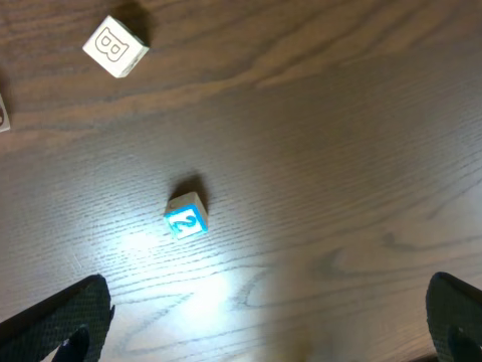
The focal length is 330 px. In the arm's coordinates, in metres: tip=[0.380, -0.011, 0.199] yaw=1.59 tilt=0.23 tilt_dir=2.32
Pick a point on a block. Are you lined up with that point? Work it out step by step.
Block: pixel (115, 48)
Spot straight below the gripper: (224, 154)
Gap right in the picture ≈ -0.075 m
Gap up in the picture ≈ 0.084 m
Picture right, in the arm's axes = (cos(yaw), sin(yaw)) = (cos(1.59), sin(1.59)) = (-0.019, 1.000)
Picture up, in the arm's axes = (-sin(yaw), cos(yaw)) = (-1.000, -0.019)
Move = gap right * picture right + gap up * picture up = -0.075 * (-0.019, 1.000) + 0.084 * (-1.000, -0.019) = (-0.083, -0.077) m
New position = tip + move = (0.380, -0.011) + (-0.083, -0.077) = (0.297, -0.088) m
Distance to move = sqrt((-0.083)^2 + (-0.077)^2) = 0.113 m
Lined up (within 0.02 m)? 0.113 >= 0.02, so no
